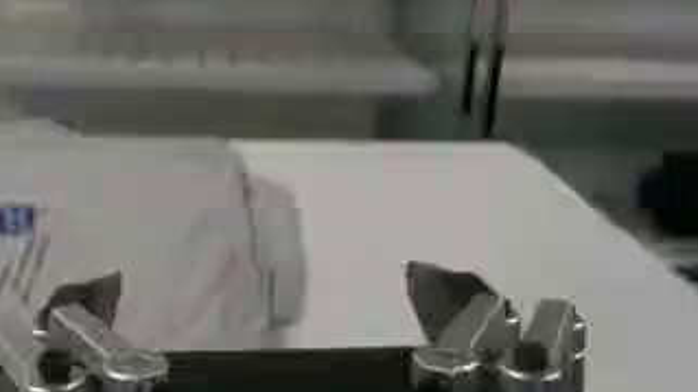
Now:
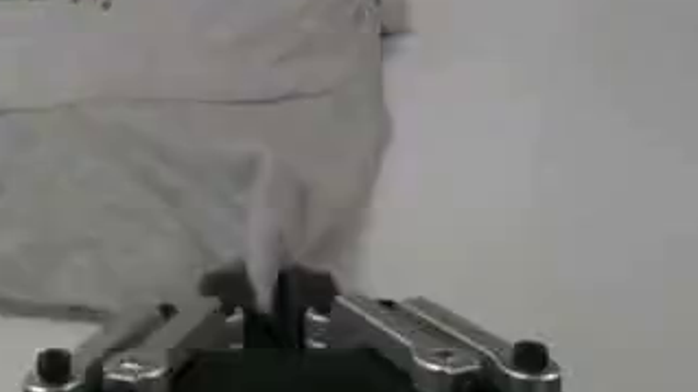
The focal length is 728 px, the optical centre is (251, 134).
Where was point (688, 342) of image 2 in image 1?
out of view
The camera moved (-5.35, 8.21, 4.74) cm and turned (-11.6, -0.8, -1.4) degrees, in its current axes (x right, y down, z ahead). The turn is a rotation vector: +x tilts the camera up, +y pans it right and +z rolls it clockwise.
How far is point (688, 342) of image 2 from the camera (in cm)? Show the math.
Same point in image 1: out of view, so can't triangulate
Estimated depth ≈ 22.1 cm
